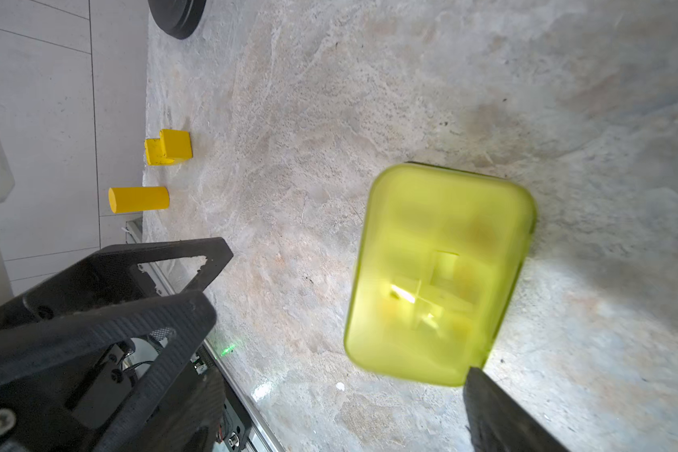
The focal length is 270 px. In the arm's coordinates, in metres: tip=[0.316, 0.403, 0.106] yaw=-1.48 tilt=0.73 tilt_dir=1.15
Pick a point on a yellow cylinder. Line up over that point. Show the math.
Yellow cylinder: at (129, 200)
Spot straight below the gripper: (432, 297)
Offset right in the picture ≈ -0.383 m
Offset up in the picture ≈ 0.045 m
Picture right, in the arm's axes = (cos(yaw), sin(yaw)) = (cos(-1.48), sin(-1.48)) = (0.091, -0.996)
Picture up, in the arm's axes = (-sin(yaw), cos(yaw)) = (0.996, 0.091)
Move = offset right × picture right + offset up × picture up = -0.383 × (0.091, -0.996) + 0.045 × (0.996, 0.091) = (0.010, 0.386) m
Goal = tip + move = (0.316, 0.403) + (0.010, 0.386) = (0.326, 0.789) m
Distance to move = √(0.010² + 0.386²) = 0.386 m
Lined up already (within 0.02 m)? 0.386 ≥ 0.02, so no
